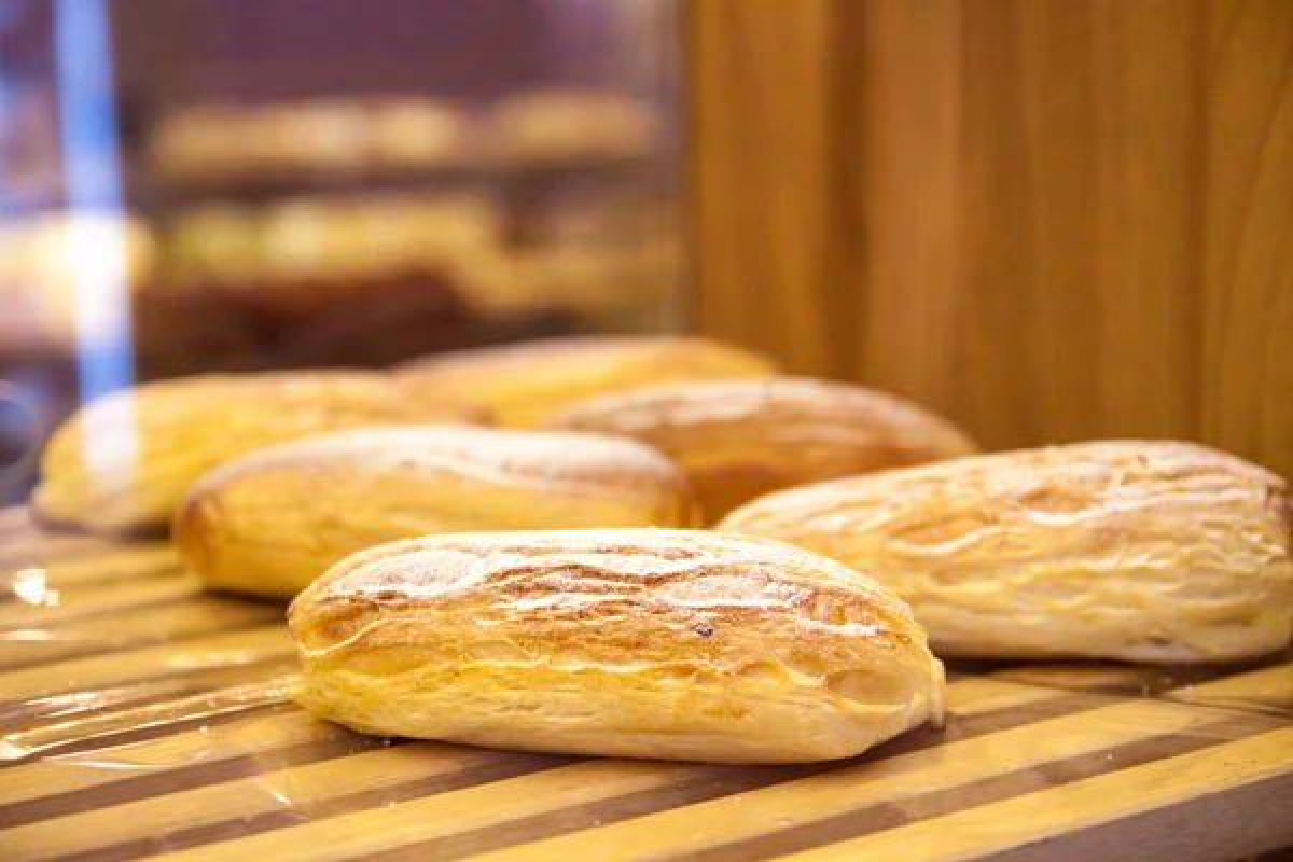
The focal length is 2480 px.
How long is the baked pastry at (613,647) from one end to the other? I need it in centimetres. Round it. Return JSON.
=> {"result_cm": 14}
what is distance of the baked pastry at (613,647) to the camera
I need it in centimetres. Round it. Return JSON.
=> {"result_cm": 53}
